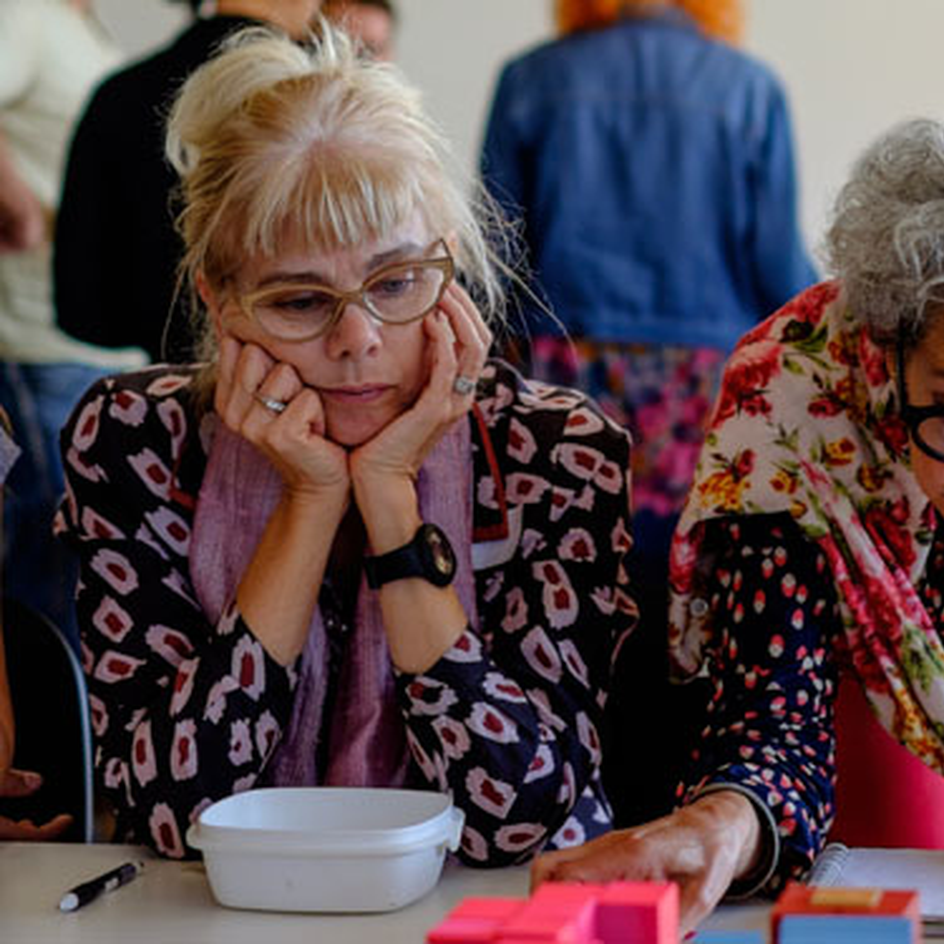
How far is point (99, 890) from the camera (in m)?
2.415
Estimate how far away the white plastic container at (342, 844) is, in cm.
238.2
